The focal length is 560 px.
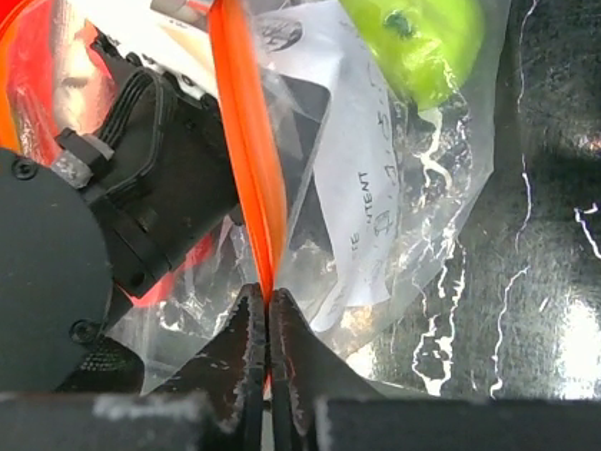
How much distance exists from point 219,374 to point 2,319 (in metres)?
0.058

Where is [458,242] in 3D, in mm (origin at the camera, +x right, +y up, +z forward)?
(91, -10, 328)

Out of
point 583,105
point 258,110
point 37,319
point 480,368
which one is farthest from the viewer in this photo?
point 480,368

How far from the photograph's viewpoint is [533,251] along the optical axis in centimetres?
31.0

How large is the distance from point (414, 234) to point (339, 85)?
0.165 metres

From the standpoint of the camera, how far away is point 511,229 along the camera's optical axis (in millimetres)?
313

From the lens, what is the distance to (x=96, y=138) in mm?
187

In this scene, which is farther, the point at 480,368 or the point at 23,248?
the point at 480,368

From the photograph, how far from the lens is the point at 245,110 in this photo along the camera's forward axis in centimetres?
14.4

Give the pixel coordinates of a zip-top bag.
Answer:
(384, 202)

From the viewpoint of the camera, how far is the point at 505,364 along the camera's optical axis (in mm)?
326

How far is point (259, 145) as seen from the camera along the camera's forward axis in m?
0.145

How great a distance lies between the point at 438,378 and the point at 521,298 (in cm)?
7.2

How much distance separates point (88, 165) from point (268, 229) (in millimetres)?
74

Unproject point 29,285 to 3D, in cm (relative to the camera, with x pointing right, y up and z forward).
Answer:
(-5.9, -1.3, 11.9)

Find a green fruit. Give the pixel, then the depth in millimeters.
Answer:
(417, 23), 259 millimeters

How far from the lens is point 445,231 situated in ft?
1.083

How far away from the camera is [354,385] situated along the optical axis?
3.29 inches

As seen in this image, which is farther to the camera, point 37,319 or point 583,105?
point 583,105
